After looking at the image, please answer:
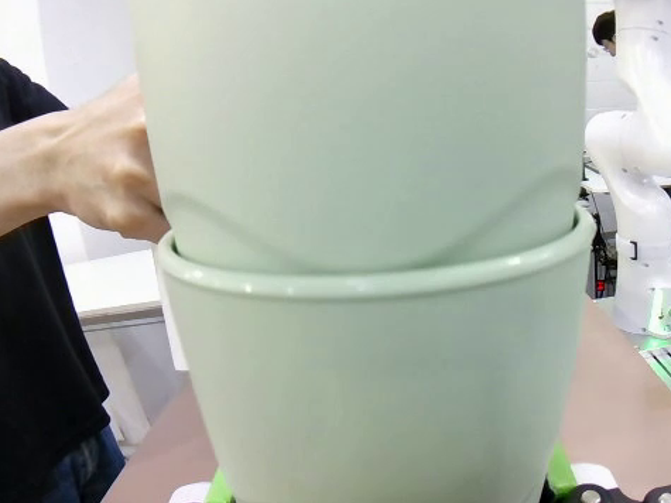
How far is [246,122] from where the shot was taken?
62 mm

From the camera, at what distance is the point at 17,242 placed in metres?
0.566

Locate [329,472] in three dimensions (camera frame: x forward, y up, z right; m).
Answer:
(0.075, -0.035, -0.001)

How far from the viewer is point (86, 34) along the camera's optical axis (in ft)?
6.316

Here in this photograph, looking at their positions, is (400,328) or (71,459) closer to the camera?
(400,328)

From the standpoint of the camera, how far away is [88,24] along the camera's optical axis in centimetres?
193.3

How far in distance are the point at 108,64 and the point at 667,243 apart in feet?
7.395

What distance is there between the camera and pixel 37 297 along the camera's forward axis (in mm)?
584

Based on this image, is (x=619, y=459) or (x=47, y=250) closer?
(x=619, y=459)

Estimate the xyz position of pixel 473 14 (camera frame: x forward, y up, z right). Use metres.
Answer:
(0.055, 0.028, 0.016)

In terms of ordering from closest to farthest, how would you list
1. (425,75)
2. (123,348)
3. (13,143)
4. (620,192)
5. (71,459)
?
(425,75) → (13,143) → (71,459) → (620,192) → (123,348)

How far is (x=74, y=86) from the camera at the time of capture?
185.8cm

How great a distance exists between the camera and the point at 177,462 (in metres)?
0.507

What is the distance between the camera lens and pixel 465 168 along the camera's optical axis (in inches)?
2.42

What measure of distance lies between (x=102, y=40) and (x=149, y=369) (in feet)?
4.981

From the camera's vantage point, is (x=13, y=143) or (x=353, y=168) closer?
(x=353, y=168)

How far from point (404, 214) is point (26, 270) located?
2.144 ft

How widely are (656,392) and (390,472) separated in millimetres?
518

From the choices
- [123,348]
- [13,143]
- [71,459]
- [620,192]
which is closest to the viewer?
[13,143]

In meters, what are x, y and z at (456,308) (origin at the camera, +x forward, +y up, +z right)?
(0.064, -0.007, 0.016)

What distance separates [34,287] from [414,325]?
2.153 ft

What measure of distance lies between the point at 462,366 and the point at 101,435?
0.763 metres

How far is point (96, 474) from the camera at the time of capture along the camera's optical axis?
2.153ft
